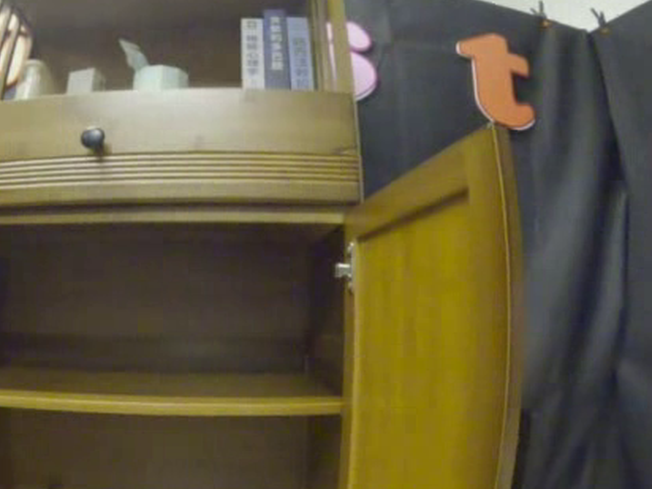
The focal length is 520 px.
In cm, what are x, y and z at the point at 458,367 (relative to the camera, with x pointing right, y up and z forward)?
(8.6, -8.6, 30.7)

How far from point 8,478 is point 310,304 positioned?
0.674 meters

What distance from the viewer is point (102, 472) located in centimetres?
76.3

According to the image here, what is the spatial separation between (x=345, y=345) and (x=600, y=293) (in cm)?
75.4

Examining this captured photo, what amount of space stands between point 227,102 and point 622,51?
112.9 cm

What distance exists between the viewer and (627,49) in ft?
3.506

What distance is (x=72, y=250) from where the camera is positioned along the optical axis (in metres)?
0.809

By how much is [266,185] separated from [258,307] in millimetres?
402

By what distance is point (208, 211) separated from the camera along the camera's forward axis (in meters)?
0.510

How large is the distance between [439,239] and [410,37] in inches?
36.53

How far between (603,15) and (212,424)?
1553 mm

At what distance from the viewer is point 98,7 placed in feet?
2.558

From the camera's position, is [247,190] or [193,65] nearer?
[247,190]

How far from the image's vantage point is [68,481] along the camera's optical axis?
0.746 metres

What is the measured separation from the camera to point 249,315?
86.4 cm

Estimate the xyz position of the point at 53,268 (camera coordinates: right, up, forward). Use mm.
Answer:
(-475, -37, 798)

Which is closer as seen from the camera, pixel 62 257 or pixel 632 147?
pixel 62 257

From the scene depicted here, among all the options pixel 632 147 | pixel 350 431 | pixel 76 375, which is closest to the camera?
pixel 350 431

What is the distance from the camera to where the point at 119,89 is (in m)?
0.873

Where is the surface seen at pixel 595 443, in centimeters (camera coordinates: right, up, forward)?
(64.1, -48.0, 96.7)

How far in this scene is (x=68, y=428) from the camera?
75.8cm

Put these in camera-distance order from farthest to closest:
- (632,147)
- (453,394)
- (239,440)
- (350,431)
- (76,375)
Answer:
(632,147), (239,440), (76,375), (350,431), (453,394)

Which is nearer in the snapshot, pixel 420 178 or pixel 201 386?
pixel 420 178
